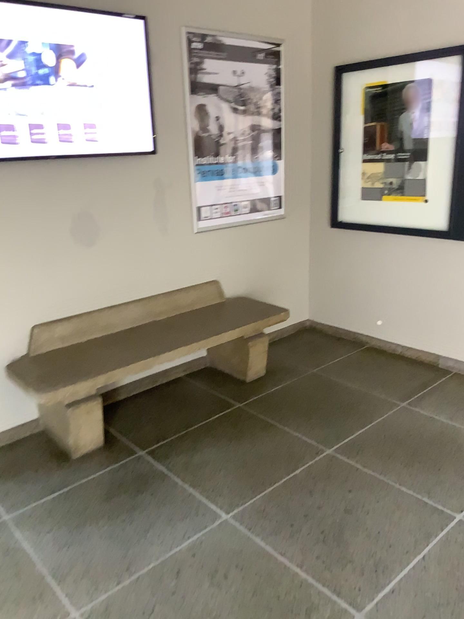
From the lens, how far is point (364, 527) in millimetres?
2080

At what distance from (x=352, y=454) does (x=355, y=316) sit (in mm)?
1640

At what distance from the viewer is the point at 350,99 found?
3.62 metres

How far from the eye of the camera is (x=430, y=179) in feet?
10.9

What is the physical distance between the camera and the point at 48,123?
8.65 ft

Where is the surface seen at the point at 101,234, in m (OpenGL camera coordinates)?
(-0.76, 0.40, -3.02)

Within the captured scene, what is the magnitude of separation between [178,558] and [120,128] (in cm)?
220

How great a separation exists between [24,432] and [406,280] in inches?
104

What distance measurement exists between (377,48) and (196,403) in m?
2.57

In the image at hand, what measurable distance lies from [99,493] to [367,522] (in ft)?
3.89

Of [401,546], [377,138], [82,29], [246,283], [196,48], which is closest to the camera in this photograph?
[401,546]

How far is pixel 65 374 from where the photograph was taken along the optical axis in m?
2.57

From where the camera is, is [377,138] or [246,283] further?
[246,283]

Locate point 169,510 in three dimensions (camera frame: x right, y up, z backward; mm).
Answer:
(-268, -898, -2232)

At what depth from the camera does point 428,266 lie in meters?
3.49

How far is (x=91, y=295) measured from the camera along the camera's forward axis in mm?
3049

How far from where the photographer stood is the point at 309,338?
4109mm

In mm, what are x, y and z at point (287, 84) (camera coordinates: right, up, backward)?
(409, 1575, -3725)

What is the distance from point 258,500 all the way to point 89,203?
1828 millimetres

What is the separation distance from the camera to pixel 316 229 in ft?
13.6

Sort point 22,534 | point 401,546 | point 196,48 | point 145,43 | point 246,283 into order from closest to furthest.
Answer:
point 401,546 → point 22,534 → point 145,43 → point 196,48 → point 246,283

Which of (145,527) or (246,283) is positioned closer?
(145,527)

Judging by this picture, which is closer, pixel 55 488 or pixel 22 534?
pixel 22 534
